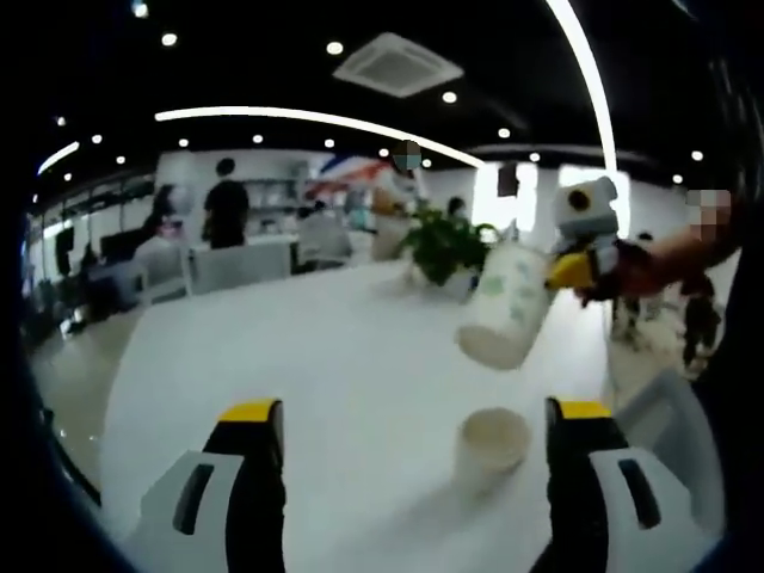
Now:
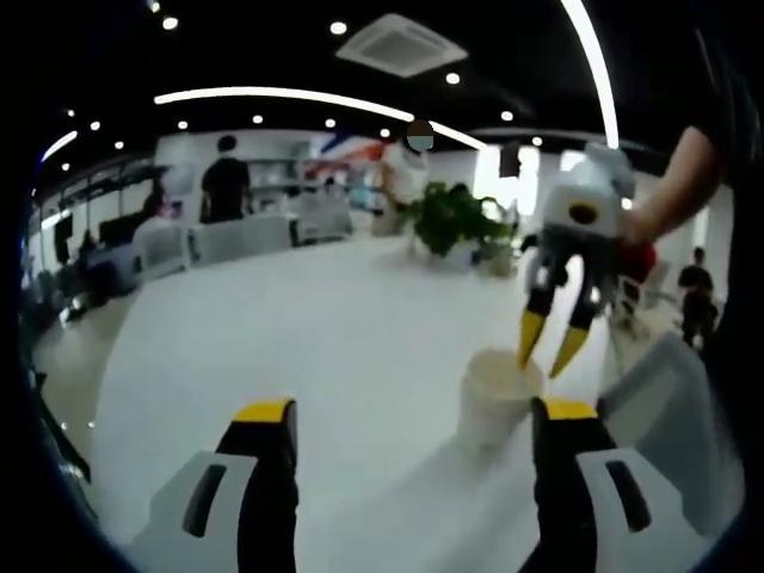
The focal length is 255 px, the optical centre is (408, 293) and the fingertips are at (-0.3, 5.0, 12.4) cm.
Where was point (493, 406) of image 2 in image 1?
[483, 465]
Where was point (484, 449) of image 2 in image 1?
[477, 495]
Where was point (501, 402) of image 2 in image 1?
[488, 466]
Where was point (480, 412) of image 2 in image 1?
[471, 469]
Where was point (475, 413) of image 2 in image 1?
[467, 469]
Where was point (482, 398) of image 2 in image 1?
[473, 458]
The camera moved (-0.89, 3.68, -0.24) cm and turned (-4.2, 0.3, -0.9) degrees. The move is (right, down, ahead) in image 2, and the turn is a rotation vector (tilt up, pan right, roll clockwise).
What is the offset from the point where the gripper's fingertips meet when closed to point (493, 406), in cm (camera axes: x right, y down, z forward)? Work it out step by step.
Same point in image 1: (483, 465)
Lens distortion: too large to triangulate
Depth by eye ≈ 18.4 cm
Right of the camera ≈ 6.9 cm
Down from the camera ≈ 9.2 cm
Offset = (right, down, depth) − fingertips = (6.9, 9.2, 18.4) − (-0.3, 5.0, 12.4) = (7.2, 4.2, 6.0) cm
Between the fingers? no
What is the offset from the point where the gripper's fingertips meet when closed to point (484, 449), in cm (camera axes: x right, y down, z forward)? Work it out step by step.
Same point in image 1: (477, 495)
Lens distortion: too large to triangulate
Depth by eye ≈ 23.2 cm
Right of the camera ≈ 8.2 cm
Down from the camera ≈ 17.1 cm
Offset = (right, down, depth) − fingertips = (8.2, 17.1, 23.2) − (-0.3, 5.0, 12.4) = (8.5, 12.1, 10.8) cm
Between the fingers? no
